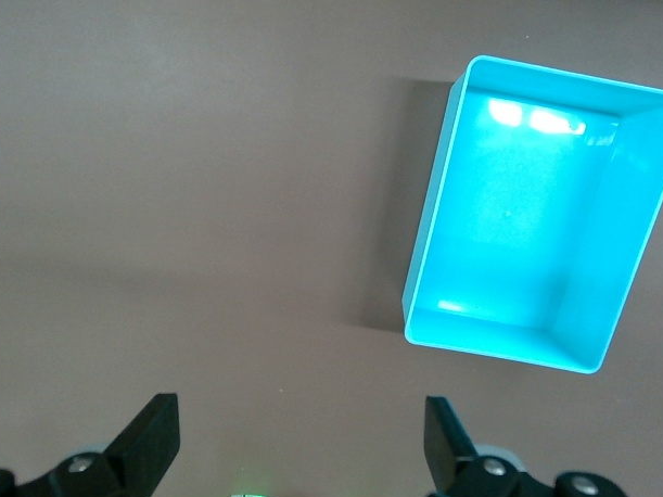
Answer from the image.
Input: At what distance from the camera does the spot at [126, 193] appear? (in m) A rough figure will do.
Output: The camera is 0.57 metres from the spot at [126, 193].
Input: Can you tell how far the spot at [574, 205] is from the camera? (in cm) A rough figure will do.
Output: It's roughly 56 centimetres from the lens.
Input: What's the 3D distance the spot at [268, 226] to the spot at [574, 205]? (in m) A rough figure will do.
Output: roughly 0.41 metres
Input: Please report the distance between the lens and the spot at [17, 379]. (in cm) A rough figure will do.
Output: 63 centimetres or so.
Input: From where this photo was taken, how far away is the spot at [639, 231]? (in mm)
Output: 468 millimetres, roughly.
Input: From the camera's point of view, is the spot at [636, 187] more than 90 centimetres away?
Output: no
